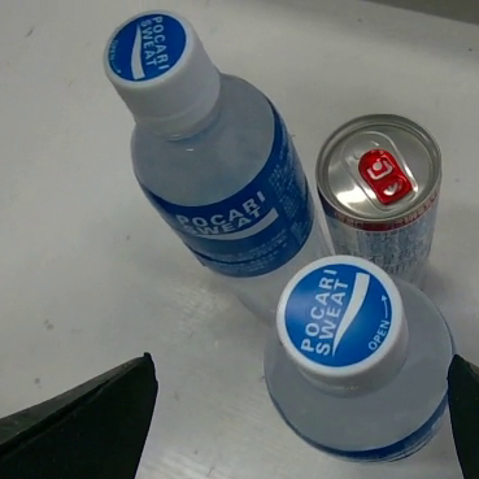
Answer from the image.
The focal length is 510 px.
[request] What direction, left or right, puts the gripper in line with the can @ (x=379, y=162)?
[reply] I'd say right.
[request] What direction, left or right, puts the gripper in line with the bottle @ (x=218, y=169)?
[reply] I'd say left.
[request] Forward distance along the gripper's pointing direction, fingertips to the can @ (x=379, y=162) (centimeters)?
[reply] Around 9.8 cm to go.
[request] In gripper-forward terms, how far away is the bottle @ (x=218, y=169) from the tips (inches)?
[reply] Looks like 2.6 in.
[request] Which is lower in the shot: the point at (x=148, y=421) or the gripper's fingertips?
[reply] The point at (x=148, y=421) is lower in the shot.
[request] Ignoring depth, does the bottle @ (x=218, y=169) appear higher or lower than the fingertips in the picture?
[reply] The bottle @ (x=218, y=169) is higher in the picture.
